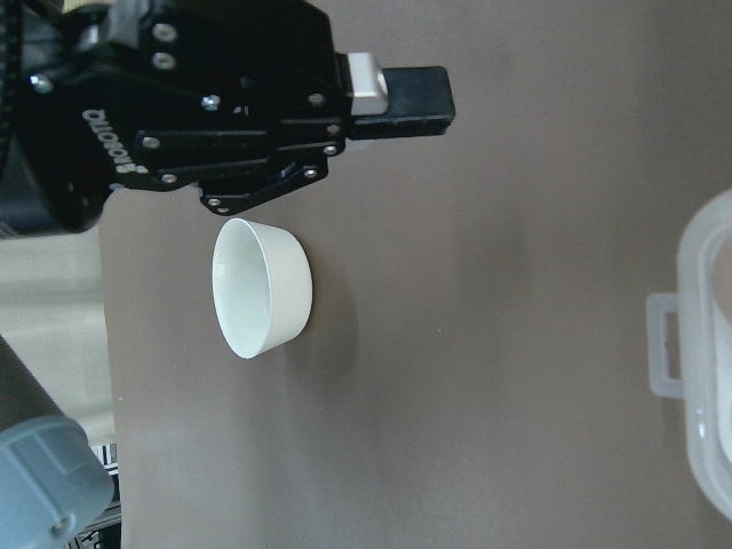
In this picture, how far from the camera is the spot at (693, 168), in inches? It's about 8.0 inches away.
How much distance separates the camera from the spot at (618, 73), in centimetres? It's 22.4 centimetres away.
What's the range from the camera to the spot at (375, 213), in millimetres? It's roughly 364 millimetres from the lens.
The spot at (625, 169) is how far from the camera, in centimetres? The camera is 22.5 centimetres from the spot at (625, 169).
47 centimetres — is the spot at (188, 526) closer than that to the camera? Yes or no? No.
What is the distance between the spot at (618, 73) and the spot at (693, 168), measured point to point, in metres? About 0.053 metres apart.
